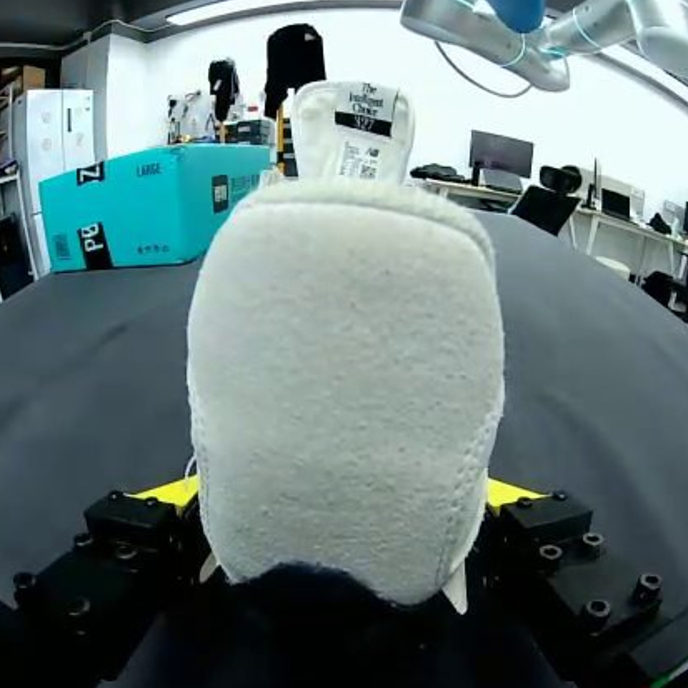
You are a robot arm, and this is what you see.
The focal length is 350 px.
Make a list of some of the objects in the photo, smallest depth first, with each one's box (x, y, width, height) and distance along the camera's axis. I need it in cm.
1. white fabric shoe tongue: [188, 180, 315, 431], 5.3 cm
2. teal cardboard box: [40, 143, 230, 129], 37.3 cm
3. black office chair: [511, 167, 72, 70], 182.3 cm
4. black computer monitor: [601, 188, 30, 30], 234.1 cm
5. white desk: [423, 180, 98, 32], 244.3 cm
6. black computer monitor: [470, 130, 65, 48], 256.6 cm

